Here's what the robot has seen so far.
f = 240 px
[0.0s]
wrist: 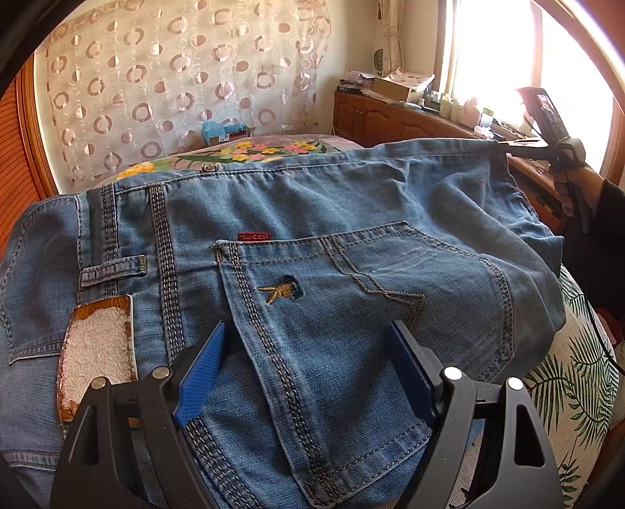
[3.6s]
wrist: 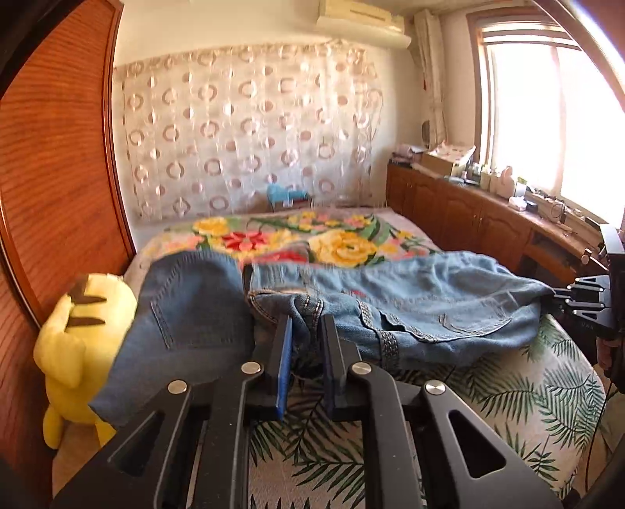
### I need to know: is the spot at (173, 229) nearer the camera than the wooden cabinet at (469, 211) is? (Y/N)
Y

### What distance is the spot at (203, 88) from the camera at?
Approximately 134.1 centimeters

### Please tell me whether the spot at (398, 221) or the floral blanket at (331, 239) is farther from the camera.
The spot at (398, 221)

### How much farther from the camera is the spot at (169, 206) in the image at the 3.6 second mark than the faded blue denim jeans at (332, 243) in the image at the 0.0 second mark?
156.2 centimeters

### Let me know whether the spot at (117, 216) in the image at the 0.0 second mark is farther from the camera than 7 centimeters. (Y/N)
Y

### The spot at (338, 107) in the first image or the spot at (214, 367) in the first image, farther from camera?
The spot at (338, 107) in the first image

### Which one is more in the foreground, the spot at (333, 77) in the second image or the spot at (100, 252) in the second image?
The spot at (100, 252) in the second image

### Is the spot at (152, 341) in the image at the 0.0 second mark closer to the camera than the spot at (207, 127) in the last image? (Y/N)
Y

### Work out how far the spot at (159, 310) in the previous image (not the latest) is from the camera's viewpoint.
Approximately 10.9 centimeters

